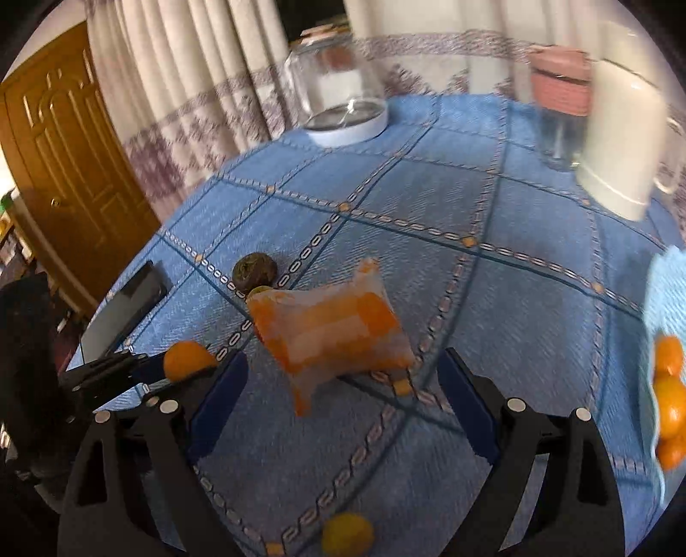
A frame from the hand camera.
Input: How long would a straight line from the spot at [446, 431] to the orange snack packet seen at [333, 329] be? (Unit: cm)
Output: 8.6
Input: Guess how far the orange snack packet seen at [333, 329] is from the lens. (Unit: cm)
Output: 13.0
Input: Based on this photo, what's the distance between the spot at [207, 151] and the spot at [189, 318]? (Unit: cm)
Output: 97.7
